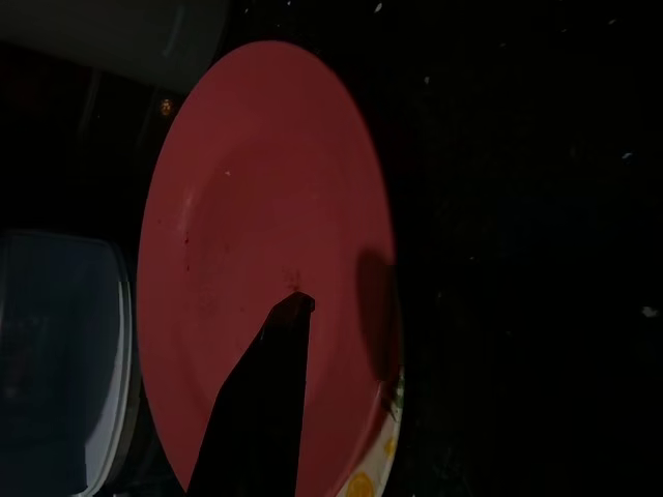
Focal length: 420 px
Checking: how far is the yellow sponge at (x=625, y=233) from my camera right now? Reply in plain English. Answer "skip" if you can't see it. skip
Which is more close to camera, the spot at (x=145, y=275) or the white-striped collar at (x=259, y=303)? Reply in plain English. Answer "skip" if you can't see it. skip
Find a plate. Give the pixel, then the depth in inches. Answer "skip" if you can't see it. (x=258, y=206), 7.8 inches
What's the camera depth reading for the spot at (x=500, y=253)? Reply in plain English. Seen from the camera, the spot at (x=500, y=253) lies at a depth of 4.8 inches.
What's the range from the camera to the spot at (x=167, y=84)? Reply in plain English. Judging by eye, the spot at (x=167, y=84) is 12.3 inches from the camera.
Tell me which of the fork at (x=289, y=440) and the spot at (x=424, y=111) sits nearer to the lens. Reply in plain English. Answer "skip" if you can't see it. skip
